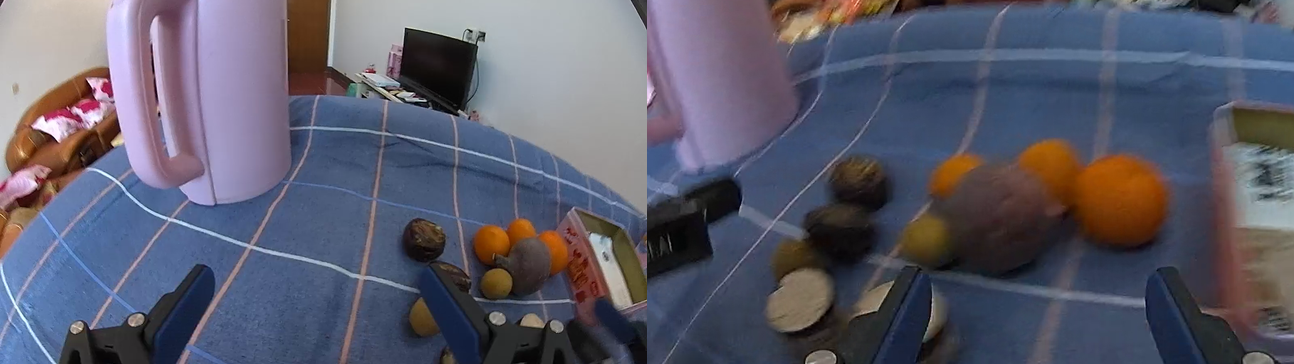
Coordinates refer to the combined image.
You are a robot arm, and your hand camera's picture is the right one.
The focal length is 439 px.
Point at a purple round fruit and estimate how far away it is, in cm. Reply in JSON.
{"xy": [1004, 219], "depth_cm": 17.7}
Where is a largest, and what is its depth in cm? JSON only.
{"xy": [1120, 199], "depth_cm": 19.2}
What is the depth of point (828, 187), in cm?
26.2
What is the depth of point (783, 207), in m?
0.247
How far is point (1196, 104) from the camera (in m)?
0.269
